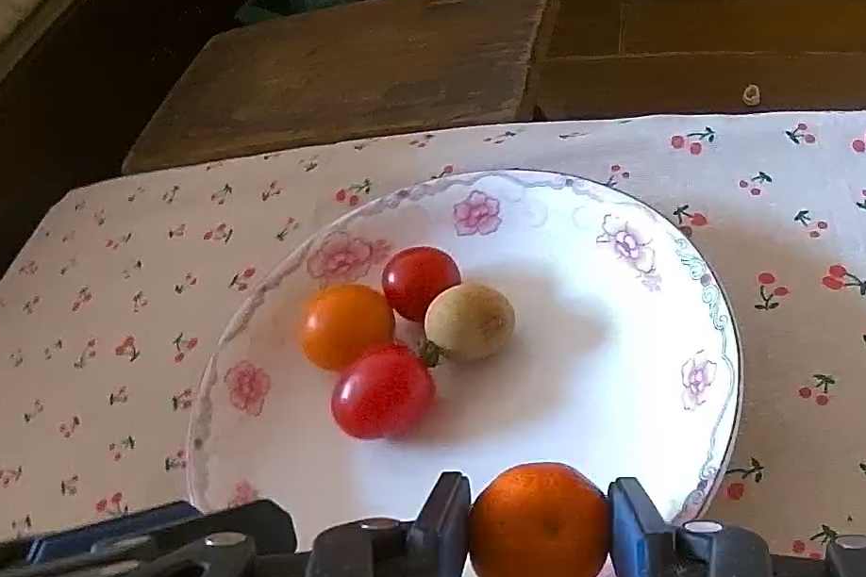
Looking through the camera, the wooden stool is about sixteen inches away.
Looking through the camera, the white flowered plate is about nine inches away.
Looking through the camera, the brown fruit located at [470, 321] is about nine inches away.
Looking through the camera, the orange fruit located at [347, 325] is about ten inches away.
